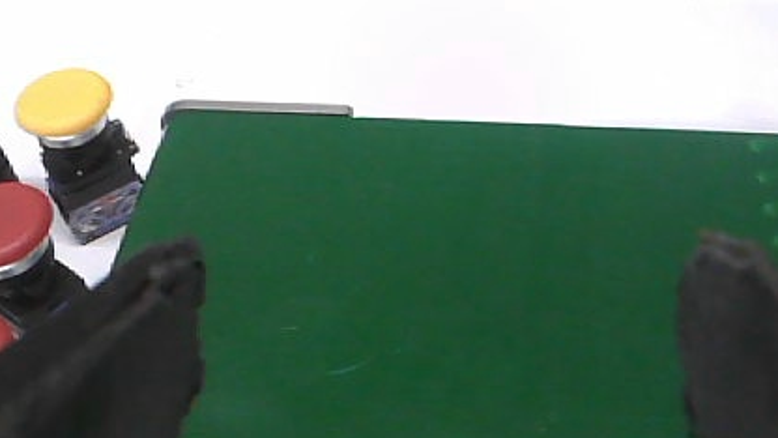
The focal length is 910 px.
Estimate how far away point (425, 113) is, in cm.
47.7
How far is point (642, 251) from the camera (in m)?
0.333
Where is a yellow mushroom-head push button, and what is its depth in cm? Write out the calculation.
Position in the image: (94, 182)
Endpoints: (45, 168), (123, 133)
Span in pixels = √((123 - 45)² + (168 - 133)²) = 85 px
Physical span ≈ 3.5 cm
Distance = focal length · physical span / span in pixels = 910 · 3.5 / 85 = 37.5 cm
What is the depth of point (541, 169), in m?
0.361
